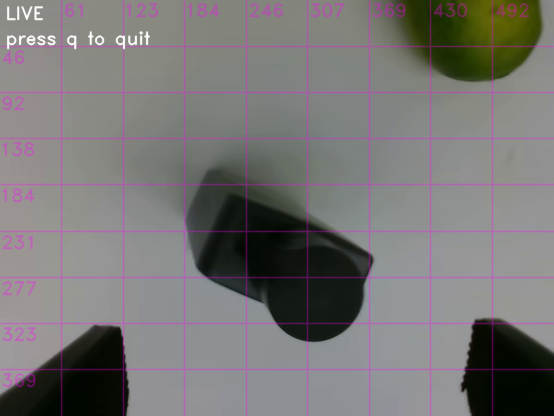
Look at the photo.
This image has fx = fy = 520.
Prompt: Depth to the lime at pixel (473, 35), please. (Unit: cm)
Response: 24.5 centimetres

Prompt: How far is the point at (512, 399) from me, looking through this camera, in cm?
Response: 10.3 centimetres

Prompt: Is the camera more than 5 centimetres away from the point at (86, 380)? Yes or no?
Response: yes

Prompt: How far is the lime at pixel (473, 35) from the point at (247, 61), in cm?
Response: 10.9 centimetres

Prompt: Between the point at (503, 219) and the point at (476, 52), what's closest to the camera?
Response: the point at (476, 52)

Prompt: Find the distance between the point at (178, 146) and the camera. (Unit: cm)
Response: 26.8 centimetres

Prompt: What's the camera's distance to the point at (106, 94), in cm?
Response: 25.6 centimetres

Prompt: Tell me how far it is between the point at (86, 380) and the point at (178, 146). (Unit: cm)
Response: 18.1 centimetres

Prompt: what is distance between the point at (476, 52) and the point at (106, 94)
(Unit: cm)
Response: 17.8 centimetres

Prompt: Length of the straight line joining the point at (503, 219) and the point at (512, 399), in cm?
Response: 23.5 centimetres

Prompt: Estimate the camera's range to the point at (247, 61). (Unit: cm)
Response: 26.9 centimetres

